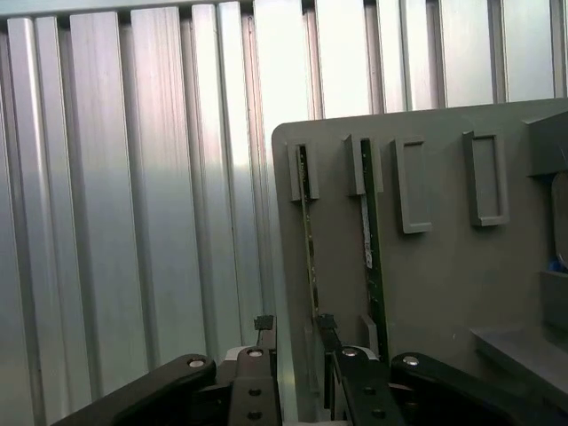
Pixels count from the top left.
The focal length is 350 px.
The distance between the camera and the spot at <325, 297> comes out to 21.8 cm.
The scene depth at the spot at <309, 62> is 22.6 cm.
The distance between the lens and the gpu located at <308, 231> is 21.0 cm.
